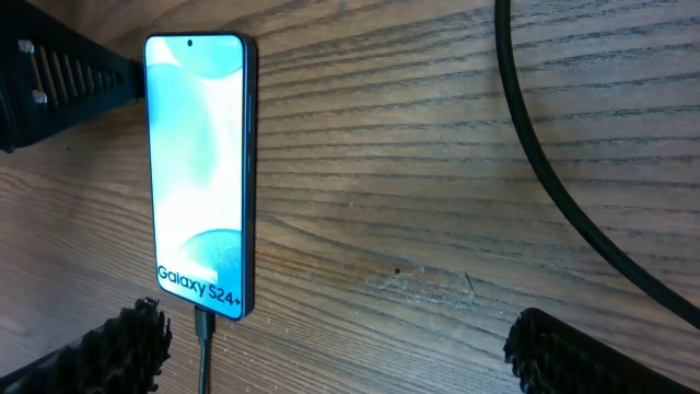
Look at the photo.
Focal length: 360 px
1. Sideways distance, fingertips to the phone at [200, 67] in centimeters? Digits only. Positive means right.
-7.7
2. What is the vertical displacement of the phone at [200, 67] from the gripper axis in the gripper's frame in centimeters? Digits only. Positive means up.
+5.5
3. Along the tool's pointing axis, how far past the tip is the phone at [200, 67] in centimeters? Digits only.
12.2
